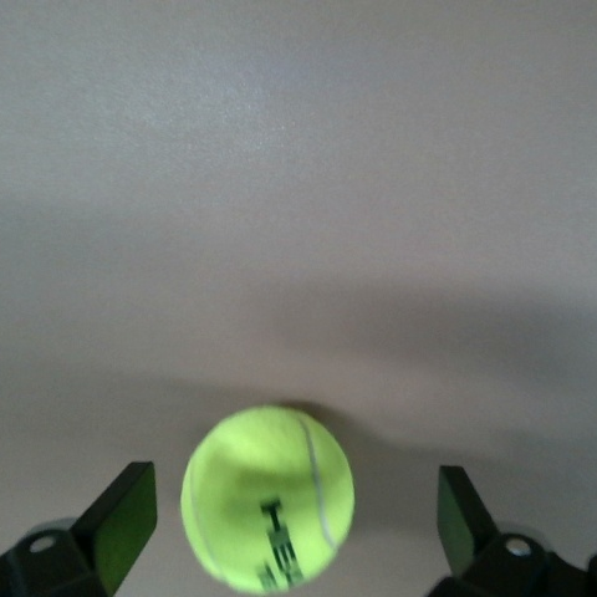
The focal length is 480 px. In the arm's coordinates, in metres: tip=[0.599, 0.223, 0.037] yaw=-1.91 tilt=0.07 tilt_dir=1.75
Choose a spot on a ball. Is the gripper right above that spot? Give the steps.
Ball: at (266, 496)
Going straight down, the gripper lands at: (300, 475)
Gap right in the image ~ -0.010 m
Gap up in the image ~ -0.004 m
Image right, in the arm's axes = (cos(yaw), sin(yaw)) = (cos(-1.91), sin(-1.91)) = (-0.333, -0.943)
Image up, in the arm's axes = (-sin(yaw), cos(yaw)) = (0.943, -0.333)
Move = gap right * image right + gap up * image up = -0.010 * (-0.333, -0.943) + (-0.004) * (0.943, -0.333) = (0.000, 0.011) m
Target = tip + move = (0.599, 0.223) + (0.000, 0.011) = (0.599, 0.234) m
Distance to move = sqrt(0.000**2 + 0.011**2) = 0.011 m
Lined up (within 0.02 m)? 0.011 < 0.02, so yes
